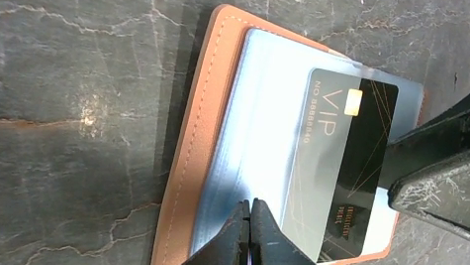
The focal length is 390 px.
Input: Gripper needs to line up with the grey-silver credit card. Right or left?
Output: Right.
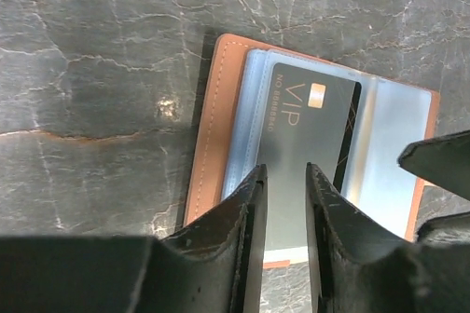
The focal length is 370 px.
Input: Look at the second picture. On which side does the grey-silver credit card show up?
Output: Right.
